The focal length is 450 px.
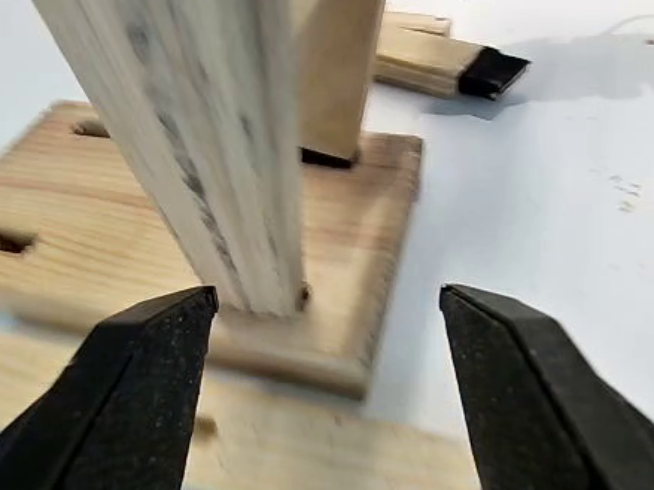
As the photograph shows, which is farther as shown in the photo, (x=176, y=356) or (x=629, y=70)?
(x=629, y=70)

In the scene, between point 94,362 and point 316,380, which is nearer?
point 94,362

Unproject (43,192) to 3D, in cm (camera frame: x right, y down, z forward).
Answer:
(-14.9, -2.7, 23.5)

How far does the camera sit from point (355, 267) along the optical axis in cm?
19.3

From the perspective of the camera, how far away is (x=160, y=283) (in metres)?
0.193

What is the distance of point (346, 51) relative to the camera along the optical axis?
0.682 feet

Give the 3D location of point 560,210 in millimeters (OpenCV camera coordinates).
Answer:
(119, -17, 235)

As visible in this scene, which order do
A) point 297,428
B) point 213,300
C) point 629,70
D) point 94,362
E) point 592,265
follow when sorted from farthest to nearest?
point 629,70
point 592,265
point 297,428
point 213,300
point 94,362

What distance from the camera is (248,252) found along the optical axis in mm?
143

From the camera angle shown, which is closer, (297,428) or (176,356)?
(176,356)

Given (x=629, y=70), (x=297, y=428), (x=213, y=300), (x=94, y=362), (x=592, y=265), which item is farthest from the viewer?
(x=629, y=70)

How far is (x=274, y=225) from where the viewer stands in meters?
0.131

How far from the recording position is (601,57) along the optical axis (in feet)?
1.046

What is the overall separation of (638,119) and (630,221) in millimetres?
85

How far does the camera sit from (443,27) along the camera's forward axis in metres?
0.334

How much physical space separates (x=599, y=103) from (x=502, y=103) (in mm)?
57

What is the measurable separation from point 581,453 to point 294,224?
97 mm

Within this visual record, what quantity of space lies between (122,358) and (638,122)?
310 mm

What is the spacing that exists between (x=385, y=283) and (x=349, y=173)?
0.068 m

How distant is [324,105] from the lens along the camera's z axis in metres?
0.220

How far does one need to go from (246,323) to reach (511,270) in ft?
0.414

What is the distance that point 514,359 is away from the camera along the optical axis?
0.224 ft

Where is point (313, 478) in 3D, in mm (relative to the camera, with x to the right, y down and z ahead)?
(-4, 76, 143)
